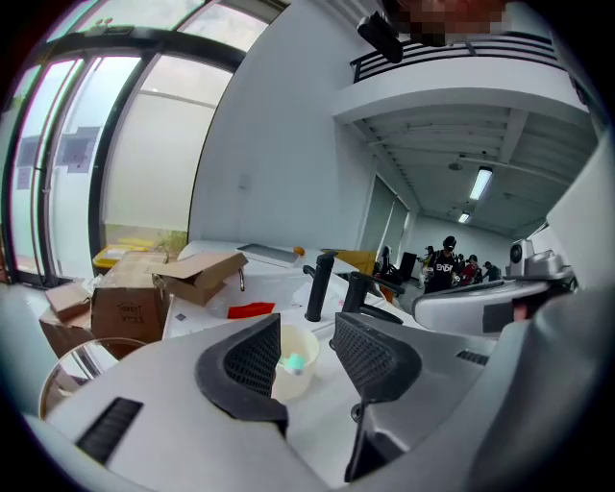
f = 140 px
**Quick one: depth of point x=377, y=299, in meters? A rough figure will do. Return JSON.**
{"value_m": 0.57}

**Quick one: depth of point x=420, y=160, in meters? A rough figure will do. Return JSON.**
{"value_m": 2.08}

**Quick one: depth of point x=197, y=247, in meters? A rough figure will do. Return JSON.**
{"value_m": 0.82}

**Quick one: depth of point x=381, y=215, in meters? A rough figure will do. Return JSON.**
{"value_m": 3.19}

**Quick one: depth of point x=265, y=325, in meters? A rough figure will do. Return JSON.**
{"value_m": 0.08}

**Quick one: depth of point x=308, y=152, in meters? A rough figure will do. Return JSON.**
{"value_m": 1.41}

